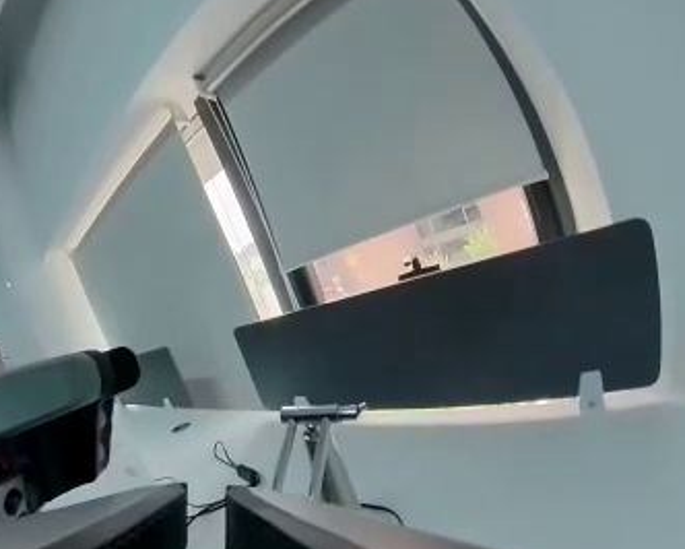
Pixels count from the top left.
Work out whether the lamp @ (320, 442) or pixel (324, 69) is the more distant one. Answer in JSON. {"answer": "pixel (324, 69)"}
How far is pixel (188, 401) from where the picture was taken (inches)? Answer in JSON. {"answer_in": 37.9}
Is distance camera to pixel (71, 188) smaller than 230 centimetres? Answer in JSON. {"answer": true}
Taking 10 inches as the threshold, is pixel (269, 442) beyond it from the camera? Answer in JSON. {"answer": true}
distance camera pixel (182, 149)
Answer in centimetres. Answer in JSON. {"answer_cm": 98.2}
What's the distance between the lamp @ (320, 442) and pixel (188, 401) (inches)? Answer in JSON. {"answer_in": 38.6}
